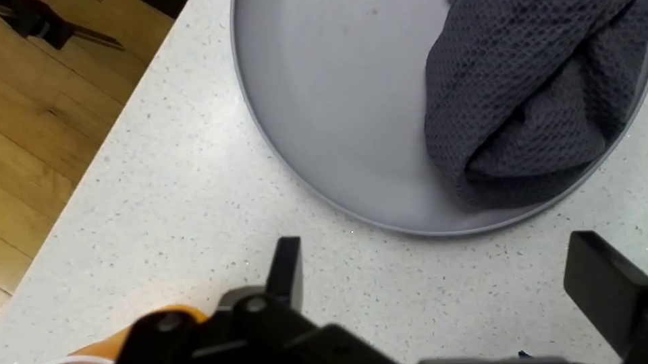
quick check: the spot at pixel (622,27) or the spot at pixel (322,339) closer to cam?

the spot at pixel (322,339)

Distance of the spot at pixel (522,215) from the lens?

approx. 31.3 cm

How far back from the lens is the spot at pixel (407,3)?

approx. 31.7 cm

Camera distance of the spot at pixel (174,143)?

approx. 34.2 cm

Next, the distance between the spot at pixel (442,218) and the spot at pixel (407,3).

approx. 14.1 cm

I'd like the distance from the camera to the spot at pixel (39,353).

approx. 36.7 cm

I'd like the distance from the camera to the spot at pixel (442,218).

approx. 32.4 cm

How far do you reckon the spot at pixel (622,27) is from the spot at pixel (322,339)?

approx. 28.4 cm

